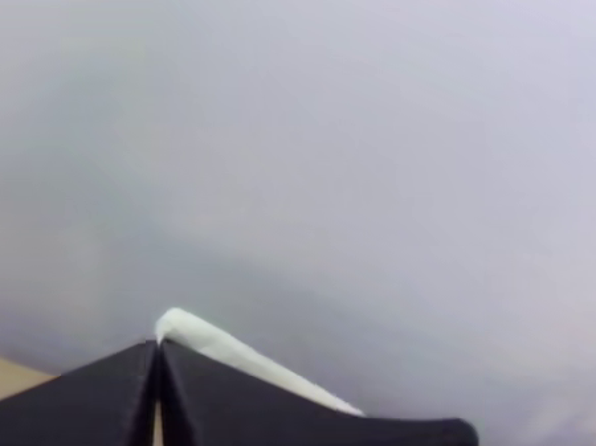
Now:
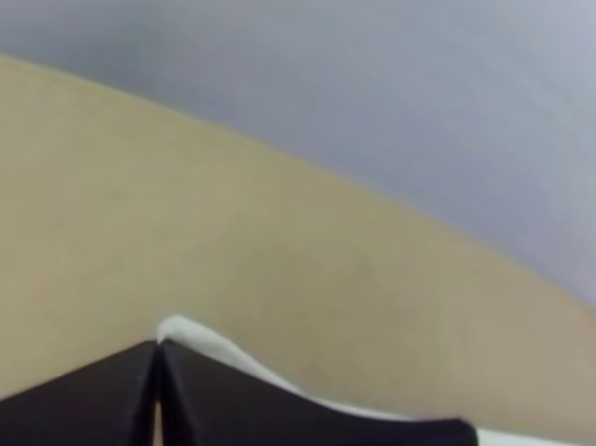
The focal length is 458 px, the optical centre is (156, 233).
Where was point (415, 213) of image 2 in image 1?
hidden
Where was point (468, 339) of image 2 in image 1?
out of view
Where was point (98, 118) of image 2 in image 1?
hidden
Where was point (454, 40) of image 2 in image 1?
[304, 327]
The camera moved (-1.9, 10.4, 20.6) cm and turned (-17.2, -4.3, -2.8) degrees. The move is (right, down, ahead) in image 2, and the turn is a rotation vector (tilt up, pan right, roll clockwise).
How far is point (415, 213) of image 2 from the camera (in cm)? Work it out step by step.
In image 1: hidden, so can't triangulate
Depth by eye ≈ 26.8 cm
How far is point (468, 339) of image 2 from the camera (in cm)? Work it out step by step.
In image 1: out of view, so can't triangulate
Depth by eye ≈ 22.1 cm
